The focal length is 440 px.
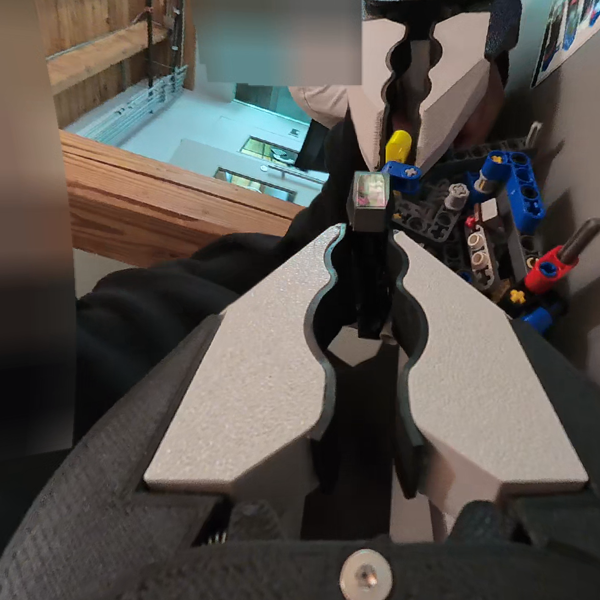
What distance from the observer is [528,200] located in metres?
0.138

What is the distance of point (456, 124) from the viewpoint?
0.545ft

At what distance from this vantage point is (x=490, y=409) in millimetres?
71

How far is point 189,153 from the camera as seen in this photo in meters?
4.478

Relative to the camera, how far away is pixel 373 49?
196mm

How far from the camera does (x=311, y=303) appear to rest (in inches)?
3.88

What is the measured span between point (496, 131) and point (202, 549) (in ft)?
0.869

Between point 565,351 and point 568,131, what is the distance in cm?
9.2

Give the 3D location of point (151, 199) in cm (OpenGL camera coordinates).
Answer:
(-28.4, 20.6, -91.9)

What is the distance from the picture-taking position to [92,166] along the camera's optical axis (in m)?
0.955

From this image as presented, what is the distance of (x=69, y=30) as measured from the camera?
13.302ft

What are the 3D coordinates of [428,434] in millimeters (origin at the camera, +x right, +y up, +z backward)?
(21, -21, -69)

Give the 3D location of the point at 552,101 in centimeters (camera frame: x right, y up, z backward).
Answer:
(11.5, 9.1, -18.0)

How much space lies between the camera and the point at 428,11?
8.08 inches
